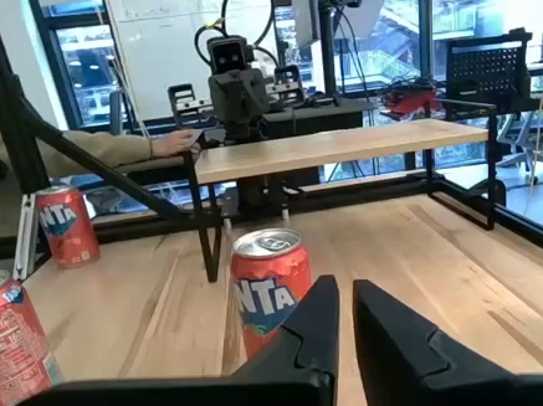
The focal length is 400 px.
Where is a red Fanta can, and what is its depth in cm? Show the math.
Pixel: (63, 215)
Opposite edges: (54, 186), (80, 265)
Size in the image = sqrt((80 - 54)^2 + (265 - 186)^2) = 83 px
True size ≈ 12.8 cm
Depth = focal length * true size / size in the image = 400 * 12.8 / 83 = 61.7 cm
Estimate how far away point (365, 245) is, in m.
0.598
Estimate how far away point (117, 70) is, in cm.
308.0
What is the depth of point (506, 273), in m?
0.475
